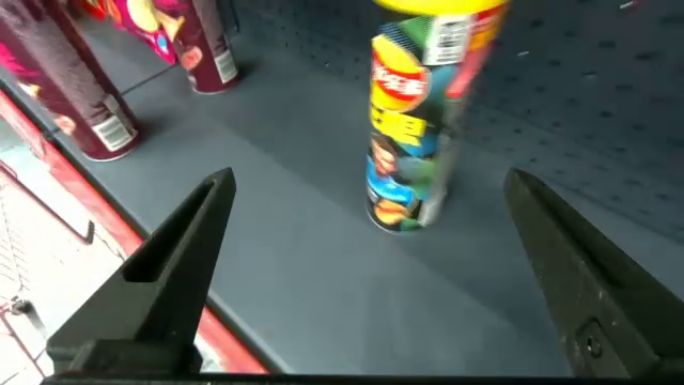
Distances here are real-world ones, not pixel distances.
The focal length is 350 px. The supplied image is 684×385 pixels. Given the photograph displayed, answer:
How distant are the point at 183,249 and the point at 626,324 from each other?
0.316 ft

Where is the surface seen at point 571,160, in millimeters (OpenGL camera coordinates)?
(211, 31, -326)

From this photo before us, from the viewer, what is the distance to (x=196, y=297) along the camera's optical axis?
0.092m

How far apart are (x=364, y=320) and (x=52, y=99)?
0.325 m

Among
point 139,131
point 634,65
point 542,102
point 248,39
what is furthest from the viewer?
point 248,39

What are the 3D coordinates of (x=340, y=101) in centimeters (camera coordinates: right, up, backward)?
(-0.3, 11.5, -43.2)

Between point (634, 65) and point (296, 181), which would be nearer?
point (634, 65)

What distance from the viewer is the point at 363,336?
0.262m

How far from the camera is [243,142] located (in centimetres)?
39.0

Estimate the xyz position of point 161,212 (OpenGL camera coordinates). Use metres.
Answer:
(-0.173, -0.017, -0.336)

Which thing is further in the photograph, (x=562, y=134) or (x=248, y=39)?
(x=248, y=39)

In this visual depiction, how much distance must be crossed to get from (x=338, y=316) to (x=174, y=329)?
20.5 cm

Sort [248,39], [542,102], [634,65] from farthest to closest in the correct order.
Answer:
[248,39] → [542,102] → [634,65]

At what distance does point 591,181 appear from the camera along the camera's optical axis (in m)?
0.324

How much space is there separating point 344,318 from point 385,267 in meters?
0.054

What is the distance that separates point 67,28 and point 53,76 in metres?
0.042

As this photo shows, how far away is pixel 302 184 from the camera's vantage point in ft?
1.160

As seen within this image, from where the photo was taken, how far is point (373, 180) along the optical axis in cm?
27.6

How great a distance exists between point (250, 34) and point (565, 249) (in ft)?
1.750

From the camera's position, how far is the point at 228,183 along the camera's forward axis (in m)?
0.120

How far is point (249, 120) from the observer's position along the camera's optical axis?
1.349 feet

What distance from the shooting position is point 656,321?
6.8 cm

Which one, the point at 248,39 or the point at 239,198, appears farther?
the point at 248,39
